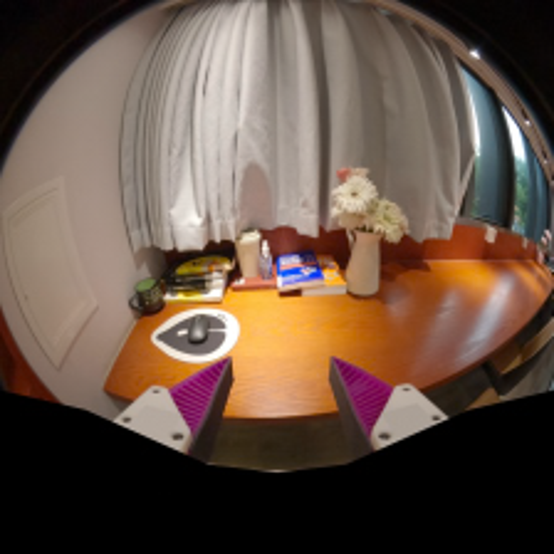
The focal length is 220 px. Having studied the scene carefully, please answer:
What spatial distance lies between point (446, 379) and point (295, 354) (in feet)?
1.329

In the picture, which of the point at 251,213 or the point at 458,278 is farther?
the point at 458,278

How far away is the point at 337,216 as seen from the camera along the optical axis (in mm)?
581

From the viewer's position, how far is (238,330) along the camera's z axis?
1.871 feet

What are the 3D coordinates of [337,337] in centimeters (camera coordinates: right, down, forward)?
(15.5, 15.8, 52.8)

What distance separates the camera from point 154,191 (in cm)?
52.6

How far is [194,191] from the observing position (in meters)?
0.538

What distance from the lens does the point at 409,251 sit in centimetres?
84.7

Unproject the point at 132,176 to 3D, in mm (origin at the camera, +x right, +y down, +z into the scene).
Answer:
(-463, -317, 516)

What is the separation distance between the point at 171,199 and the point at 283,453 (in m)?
1.220

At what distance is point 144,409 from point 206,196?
22.39 inches

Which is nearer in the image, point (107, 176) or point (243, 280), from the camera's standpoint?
point (107, 176)

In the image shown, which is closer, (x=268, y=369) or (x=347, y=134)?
(x=268, y=369)

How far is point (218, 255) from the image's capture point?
77.0 centimetres

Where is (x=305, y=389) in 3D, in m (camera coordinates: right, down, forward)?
(0.058, 0.236, 0.406)

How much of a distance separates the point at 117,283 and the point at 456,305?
44.59 inches

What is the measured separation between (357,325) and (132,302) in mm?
690

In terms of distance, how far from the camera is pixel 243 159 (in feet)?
1.738

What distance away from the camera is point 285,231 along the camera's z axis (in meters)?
0.805

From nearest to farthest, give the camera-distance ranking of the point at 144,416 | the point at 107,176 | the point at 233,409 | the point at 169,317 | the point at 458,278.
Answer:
1. the point at 144,416
2. the point at 233,409
3. the point at 107,176
4. the point at 169,317
5. the point at 458,278

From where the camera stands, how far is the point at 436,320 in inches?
20.83

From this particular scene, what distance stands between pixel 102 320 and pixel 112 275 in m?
0.138

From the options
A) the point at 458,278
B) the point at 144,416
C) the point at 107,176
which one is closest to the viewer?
the point at 144,416
